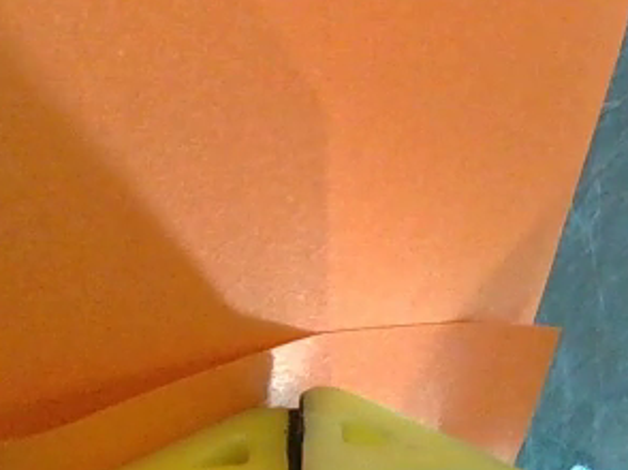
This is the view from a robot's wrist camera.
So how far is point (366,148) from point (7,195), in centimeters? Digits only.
4
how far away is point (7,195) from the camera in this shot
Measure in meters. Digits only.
0.06
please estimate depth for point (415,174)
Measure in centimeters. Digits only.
10
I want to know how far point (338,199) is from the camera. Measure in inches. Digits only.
4
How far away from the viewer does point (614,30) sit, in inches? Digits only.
5
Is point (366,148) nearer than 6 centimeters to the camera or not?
no
